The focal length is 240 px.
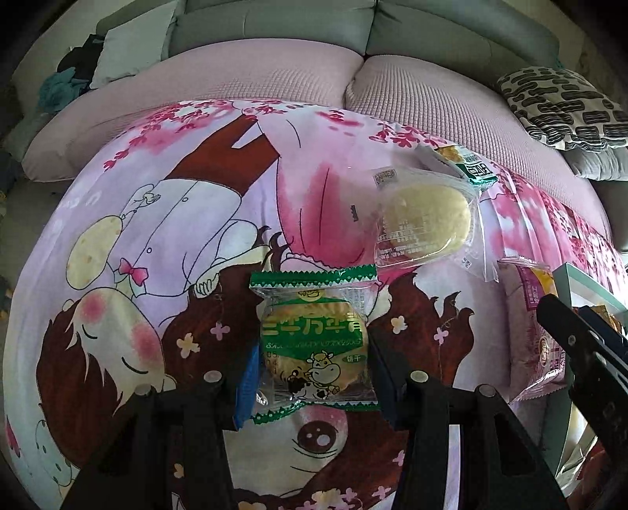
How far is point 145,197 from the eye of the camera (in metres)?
0.15

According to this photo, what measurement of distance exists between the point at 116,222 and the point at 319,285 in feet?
0.53

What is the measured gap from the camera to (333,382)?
9.7cm

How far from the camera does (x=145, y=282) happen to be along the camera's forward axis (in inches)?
4.83

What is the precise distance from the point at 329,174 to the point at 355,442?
0.579 ft

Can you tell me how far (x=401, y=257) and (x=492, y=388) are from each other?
8.5 centimetres

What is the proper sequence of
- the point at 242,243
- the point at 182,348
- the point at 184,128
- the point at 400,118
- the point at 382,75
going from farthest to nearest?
the point at 382,75 → the point at 400,118 → the point at 184,128 → the point at 242,243 → the point at 182,348

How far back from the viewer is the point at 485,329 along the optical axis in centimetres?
12.8

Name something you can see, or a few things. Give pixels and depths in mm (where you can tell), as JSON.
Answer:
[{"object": "cow", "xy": [323, 374], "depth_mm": 98}, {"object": "pink cartoon cloth", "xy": [176, 234], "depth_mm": 137}, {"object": "clear-wrapped yellow cake", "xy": [426, 218]}]

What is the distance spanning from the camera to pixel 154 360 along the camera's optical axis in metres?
0.11

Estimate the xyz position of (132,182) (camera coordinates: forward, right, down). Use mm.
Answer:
(159, -159, -77)

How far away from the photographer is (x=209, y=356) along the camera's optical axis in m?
0.12

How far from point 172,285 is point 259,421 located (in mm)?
90

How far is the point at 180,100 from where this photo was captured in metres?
0.29

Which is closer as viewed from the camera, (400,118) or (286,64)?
(400,118)

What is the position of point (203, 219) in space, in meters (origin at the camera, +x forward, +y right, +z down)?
(0.143, -0.071, -0.033)

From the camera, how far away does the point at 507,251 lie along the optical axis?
158 mm

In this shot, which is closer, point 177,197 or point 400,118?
point 177,197
